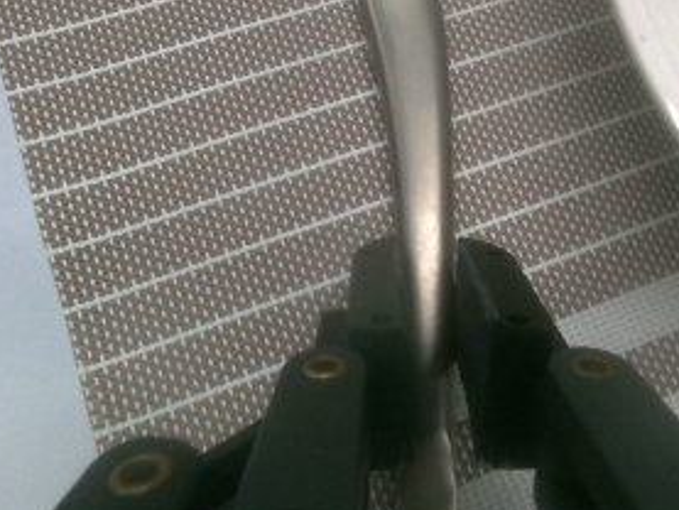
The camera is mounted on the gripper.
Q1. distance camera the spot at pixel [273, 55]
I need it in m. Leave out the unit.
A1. 0.12

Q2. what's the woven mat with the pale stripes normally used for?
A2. protecting the table under dishes

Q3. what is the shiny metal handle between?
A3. it's between the black jaws of the gripper.

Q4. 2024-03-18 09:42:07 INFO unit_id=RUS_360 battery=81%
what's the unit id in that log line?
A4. the unit id is RUS_360.

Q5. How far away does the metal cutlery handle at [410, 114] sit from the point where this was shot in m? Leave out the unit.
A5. 0.11

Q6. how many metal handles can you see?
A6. there's just one metal handle.

